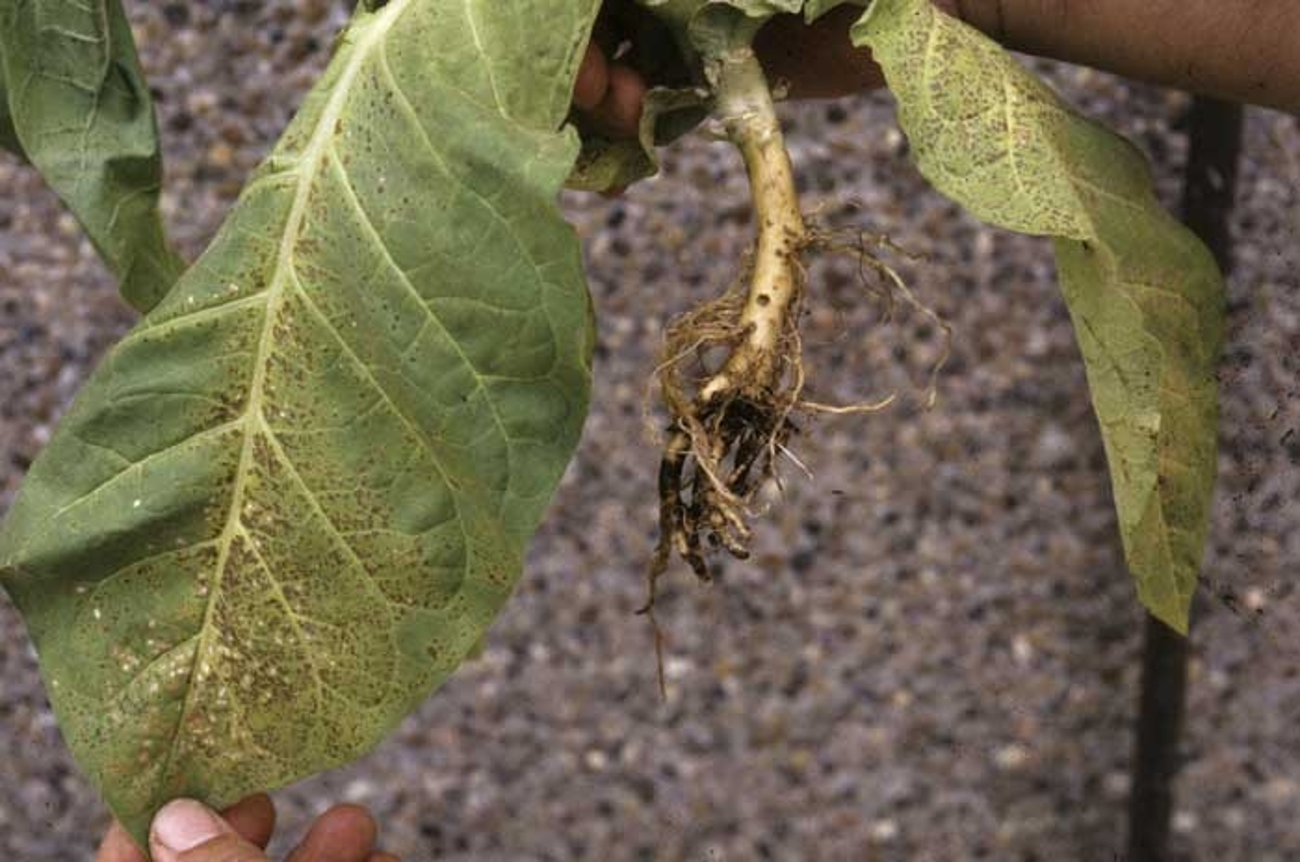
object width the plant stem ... 0.012 m
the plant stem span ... 0.090 m
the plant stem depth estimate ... 0.673 m
